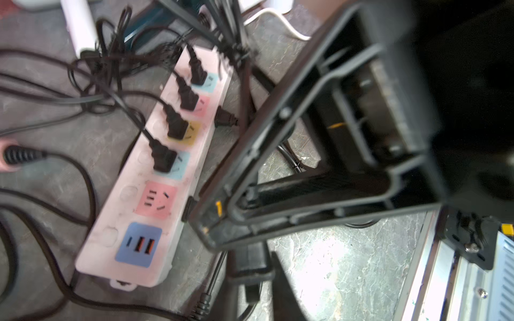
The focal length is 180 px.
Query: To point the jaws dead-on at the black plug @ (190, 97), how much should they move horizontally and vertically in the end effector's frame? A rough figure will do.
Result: Shift 84 mm to the left and 50 mm up.
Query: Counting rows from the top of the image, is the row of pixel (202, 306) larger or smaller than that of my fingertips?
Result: The row number is larger for pixel (202, 306).
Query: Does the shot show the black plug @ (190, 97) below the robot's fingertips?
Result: No.
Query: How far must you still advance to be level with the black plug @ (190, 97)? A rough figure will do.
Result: 180 mm forward.
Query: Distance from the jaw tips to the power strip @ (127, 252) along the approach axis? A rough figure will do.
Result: Roughly 56 mm.
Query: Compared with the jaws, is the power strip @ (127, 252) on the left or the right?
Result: The power strip @ (127, 252)? left.
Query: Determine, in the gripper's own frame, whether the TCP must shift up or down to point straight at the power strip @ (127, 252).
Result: You'd move down.
